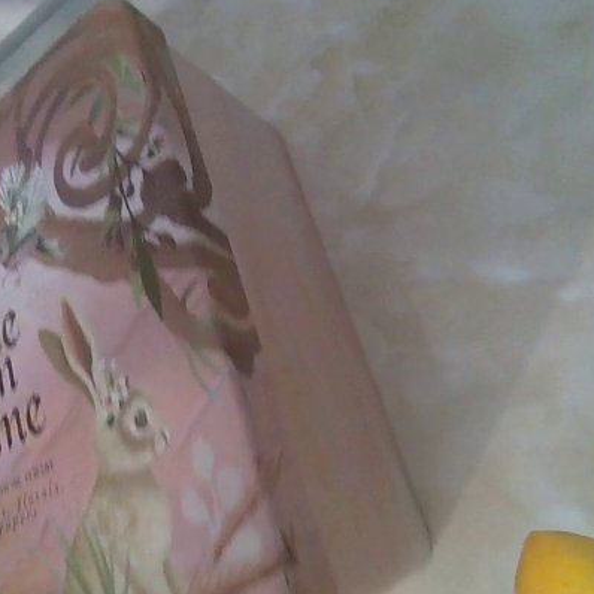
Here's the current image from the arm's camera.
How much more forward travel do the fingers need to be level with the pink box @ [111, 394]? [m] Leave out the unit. 0.055
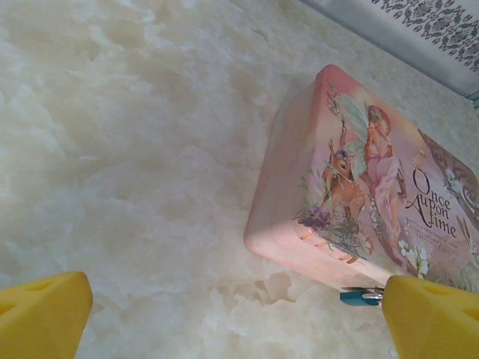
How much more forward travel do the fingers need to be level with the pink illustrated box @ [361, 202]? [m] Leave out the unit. 0.132
